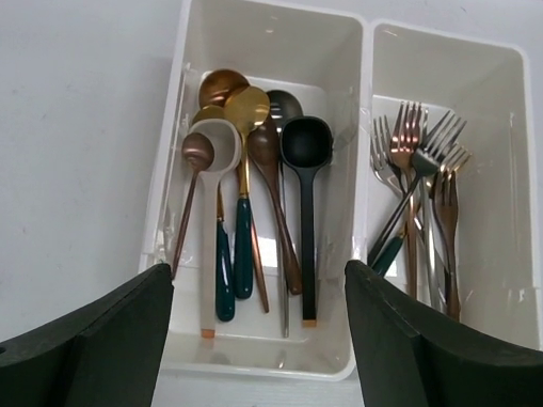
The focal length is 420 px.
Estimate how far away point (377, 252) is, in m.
0.372
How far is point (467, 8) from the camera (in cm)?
46.6
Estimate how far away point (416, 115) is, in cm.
39.3
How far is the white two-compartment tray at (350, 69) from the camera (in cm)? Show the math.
Physical size ≈ 26.1 cm
Edges: (333, 379), (360, 19)
Size in the image = sqrt((360 - 333)^2 + (379 - 19)^2) = 361 px
Distance from the camera = focal length * physical size / size in the image = 420 * 26.1 / 361 = 30.4 cm
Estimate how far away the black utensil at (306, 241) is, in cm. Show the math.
Physical size ≈ 17.6 cm
Edges: (306, 116), (306, 326)
Size in the image = 326 - 116 = 210 px
Distance from the camera = focal length * physical size / size in the image = 420 * 17.6 / 210 = 35.2 cm
